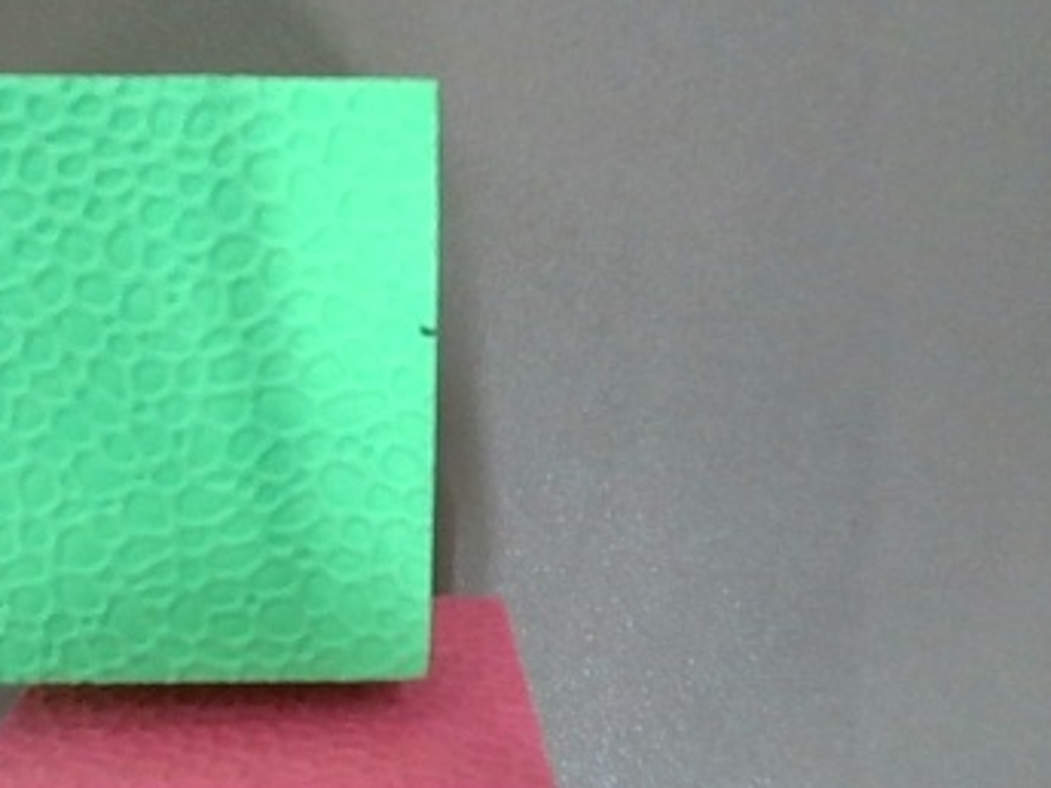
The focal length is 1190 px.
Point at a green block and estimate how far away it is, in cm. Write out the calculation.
Pixel: (123, 306)
Edges: (117, 77), (117, 679)
Size in pixels = 679 − 77 = 602 px
True size ≈ 6.0 cm
Depth = focal length × true size / size in pixels = 1190 × 6.0 / 602 = 11.9 cm
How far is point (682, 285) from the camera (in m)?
0.179
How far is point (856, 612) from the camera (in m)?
0.192
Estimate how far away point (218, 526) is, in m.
0.120
